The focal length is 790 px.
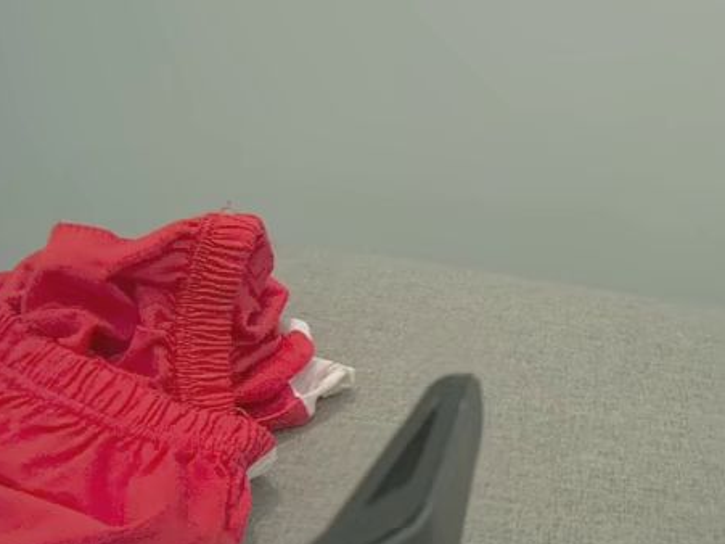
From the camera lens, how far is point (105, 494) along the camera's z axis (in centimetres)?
24.4

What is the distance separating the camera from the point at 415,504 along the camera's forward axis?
8.2 centimetres

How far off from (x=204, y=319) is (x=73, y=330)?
3.9 centimetres

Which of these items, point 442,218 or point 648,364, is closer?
point 648,364

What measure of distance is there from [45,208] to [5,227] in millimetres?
55

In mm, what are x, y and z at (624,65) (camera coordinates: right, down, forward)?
(222, -182, 670)

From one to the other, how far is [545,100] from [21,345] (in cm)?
52.1

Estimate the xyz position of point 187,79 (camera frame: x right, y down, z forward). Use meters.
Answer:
(-0.146, -0.168, 0.799)

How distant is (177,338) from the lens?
0.975 feet

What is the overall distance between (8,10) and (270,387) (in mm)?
628

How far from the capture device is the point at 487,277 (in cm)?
46.0

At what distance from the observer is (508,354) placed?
363mm

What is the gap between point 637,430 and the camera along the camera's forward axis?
306mm

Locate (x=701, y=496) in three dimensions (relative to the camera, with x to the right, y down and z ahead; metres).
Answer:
(0.122, 0.083, 0.267)

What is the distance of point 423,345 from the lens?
373mm

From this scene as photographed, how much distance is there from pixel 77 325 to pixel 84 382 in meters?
0.026

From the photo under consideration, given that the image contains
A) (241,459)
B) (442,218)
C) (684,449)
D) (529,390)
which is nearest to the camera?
(241,459)

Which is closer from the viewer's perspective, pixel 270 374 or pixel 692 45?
pixel 270 374

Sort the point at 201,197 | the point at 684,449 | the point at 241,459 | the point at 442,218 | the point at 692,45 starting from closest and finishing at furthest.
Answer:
1. the point at 241,459
2. the point at 684,449
3. the point at 692,45
4. the point at 442,218
5. the point at 201,197

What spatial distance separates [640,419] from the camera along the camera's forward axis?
313 mm

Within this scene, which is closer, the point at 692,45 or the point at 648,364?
the point at 648,364

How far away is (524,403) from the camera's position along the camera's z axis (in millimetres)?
327

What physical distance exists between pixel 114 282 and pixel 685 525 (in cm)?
20.7
